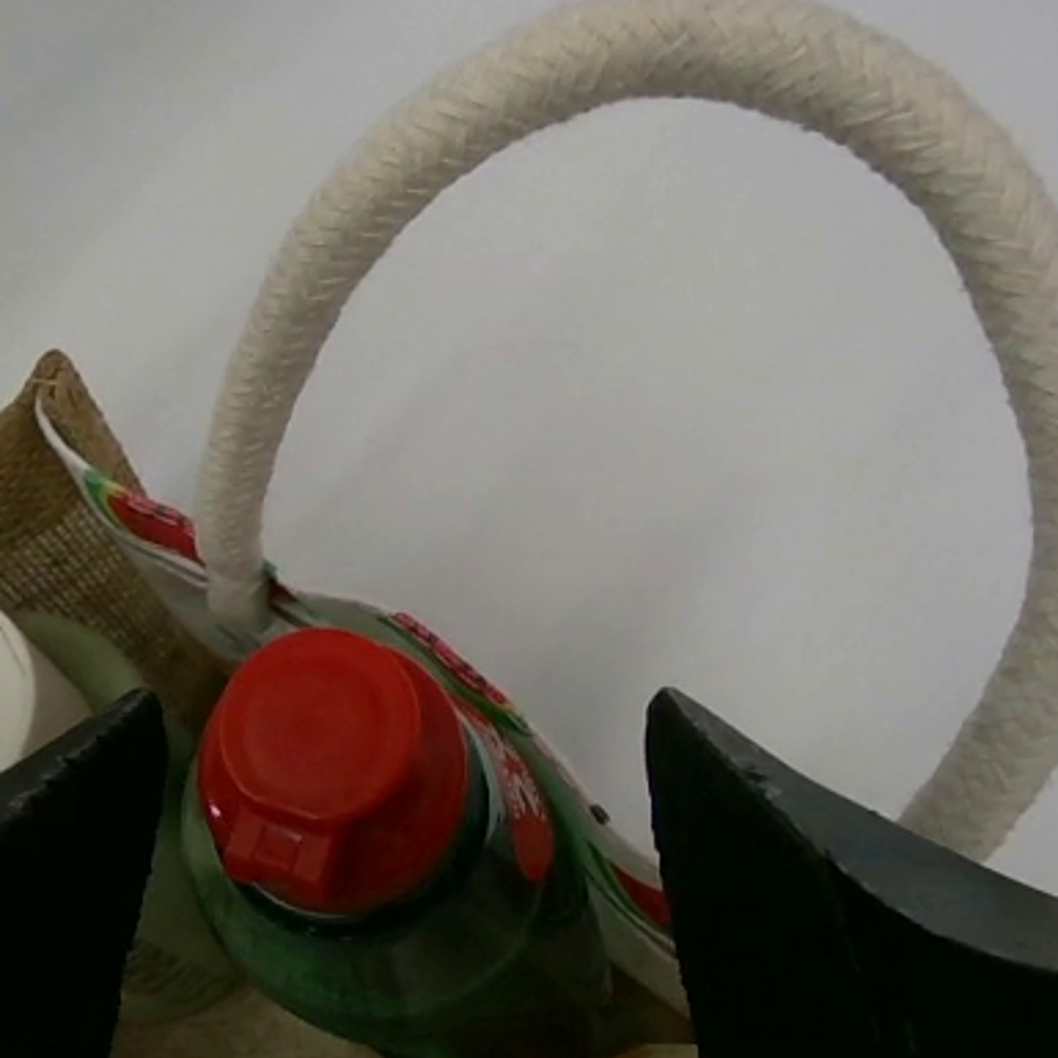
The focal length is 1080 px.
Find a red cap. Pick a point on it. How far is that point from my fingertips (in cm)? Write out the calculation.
Where the fingertips would meet: pixel (401, 716), depth: about 14.9 cm
Red cap: pixel (333, 765), depth: about 11.0 cm
Forward = object depth - fingertip depth = 11.0 - 14.9 = -3.9 cm
Right of the fingertips: about -0.6 cm
Down from the fingertips: about 0.0 cm
Total distance = sqrt(forward^2 + right^2 + down^2) = sqrt((-3.9)^2 + (-0.6)^2 + 0.0^2) = 3.9 cm
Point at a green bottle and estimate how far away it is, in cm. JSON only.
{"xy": [383, 864], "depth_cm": 11.7}
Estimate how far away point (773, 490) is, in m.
0.349
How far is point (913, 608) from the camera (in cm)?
32.7
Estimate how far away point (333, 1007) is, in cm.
14.5
